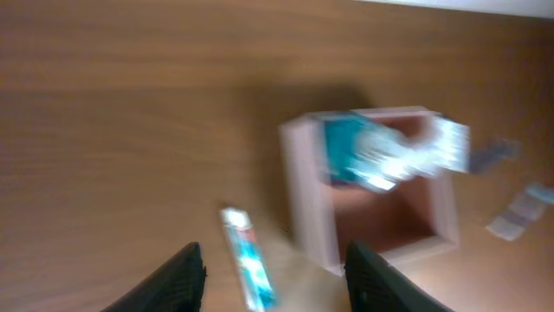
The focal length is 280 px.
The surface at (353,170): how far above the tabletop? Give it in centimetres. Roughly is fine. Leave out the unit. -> 13
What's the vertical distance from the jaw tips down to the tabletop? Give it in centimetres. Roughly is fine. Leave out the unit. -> 30
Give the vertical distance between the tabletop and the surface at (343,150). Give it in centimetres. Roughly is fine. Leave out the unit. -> 11
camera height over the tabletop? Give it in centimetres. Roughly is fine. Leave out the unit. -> 40
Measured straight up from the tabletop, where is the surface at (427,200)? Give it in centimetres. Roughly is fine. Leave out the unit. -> 6
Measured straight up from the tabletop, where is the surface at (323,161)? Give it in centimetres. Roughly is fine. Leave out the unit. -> 9
